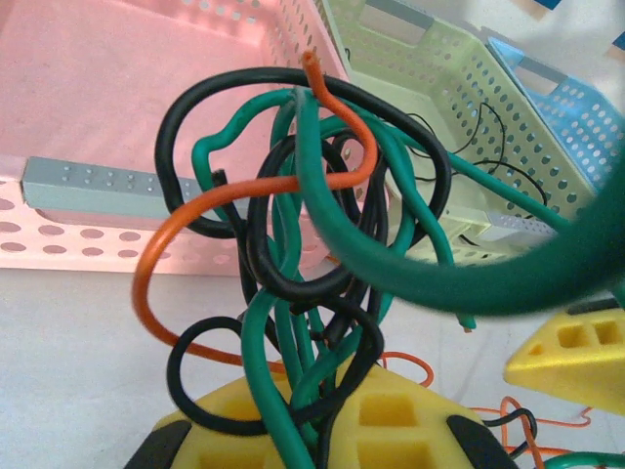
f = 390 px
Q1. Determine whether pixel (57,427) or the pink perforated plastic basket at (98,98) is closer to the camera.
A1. pixel (57,427)

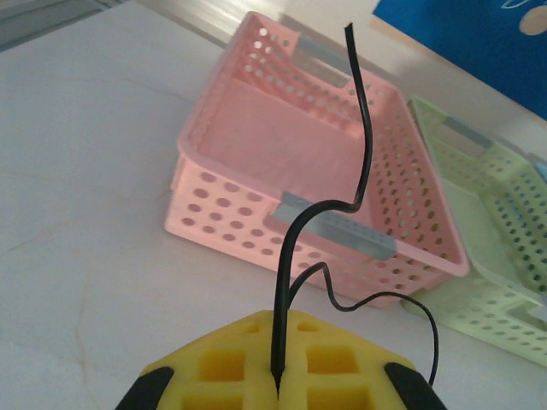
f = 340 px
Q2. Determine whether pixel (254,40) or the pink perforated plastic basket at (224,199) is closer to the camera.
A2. the pink perforated plastic basket at (224,199)

